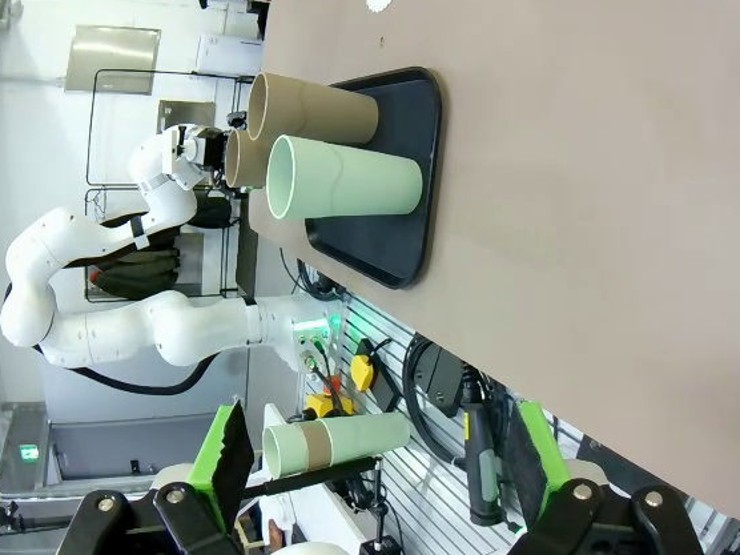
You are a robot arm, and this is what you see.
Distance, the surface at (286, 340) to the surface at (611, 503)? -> 985 millimetres
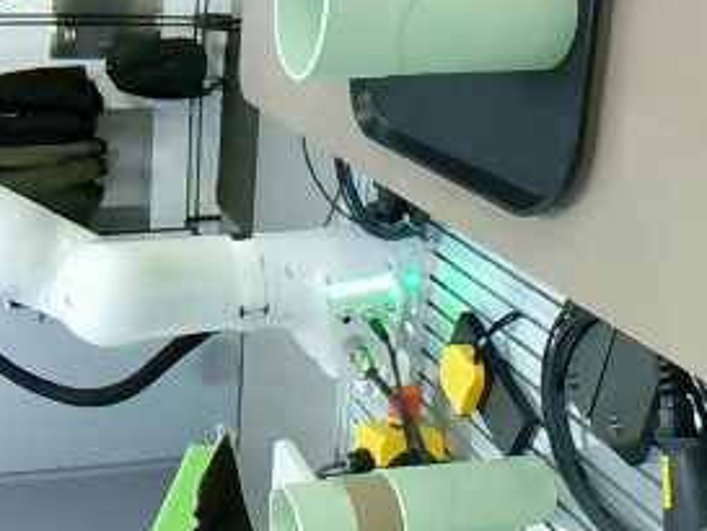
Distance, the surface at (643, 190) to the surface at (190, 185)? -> 4466 millimetres
